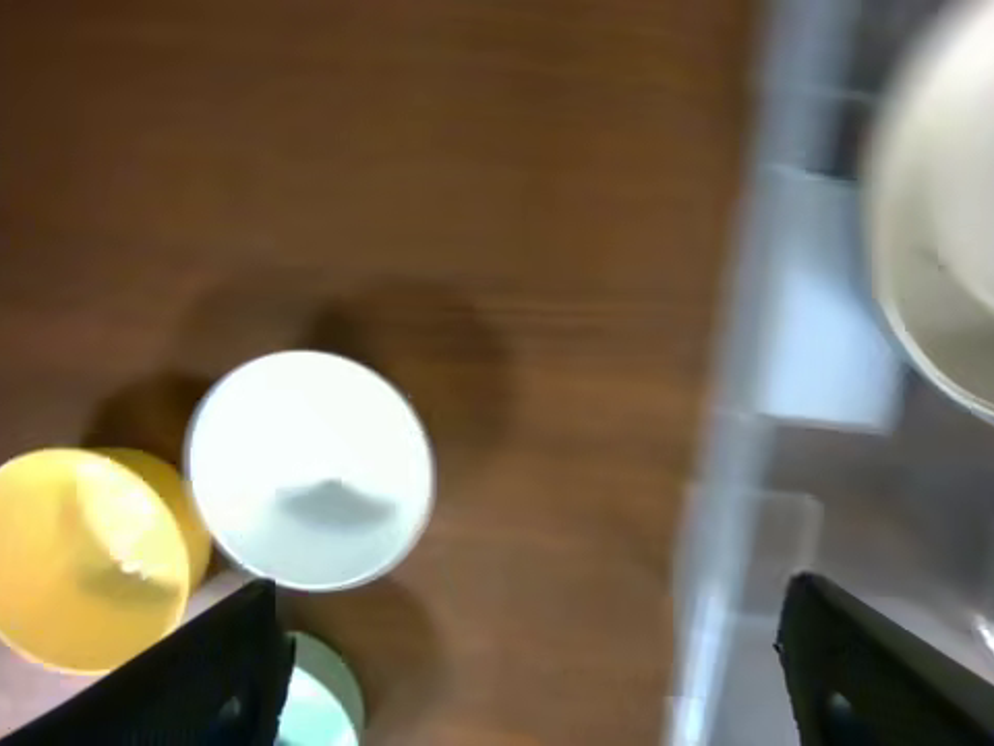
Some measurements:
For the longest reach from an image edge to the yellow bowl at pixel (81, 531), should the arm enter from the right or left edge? right
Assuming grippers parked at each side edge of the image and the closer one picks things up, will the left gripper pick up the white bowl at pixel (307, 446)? yes
